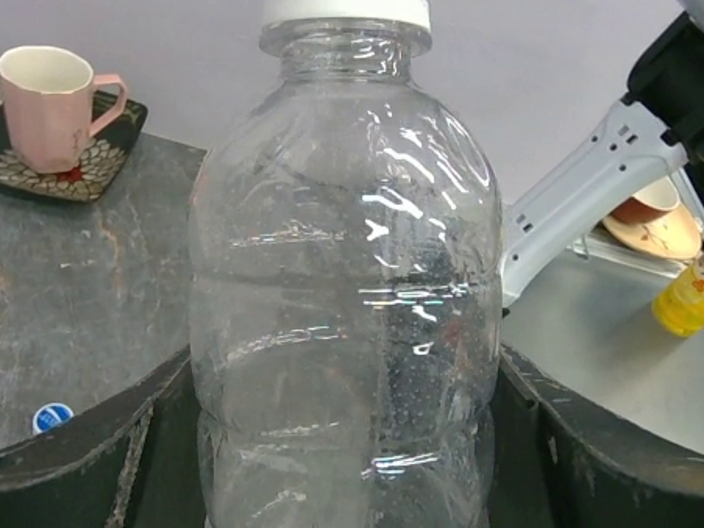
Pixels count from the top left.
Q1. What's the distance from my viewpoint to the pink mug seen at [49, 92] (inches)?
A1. 22.4 inches

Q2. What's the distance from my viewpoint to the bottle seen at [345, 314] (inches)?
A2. 3.7 inches

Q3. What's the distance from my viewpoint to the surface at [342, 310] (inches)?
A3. 3.7 inches

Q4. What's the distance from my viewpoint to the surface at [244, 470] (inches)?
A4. 4.0 inches

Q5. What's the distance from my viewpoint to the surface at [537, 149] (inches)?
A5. 32.3 inches

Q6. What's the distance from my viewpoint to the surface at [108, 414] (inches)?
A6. 3.7 inches

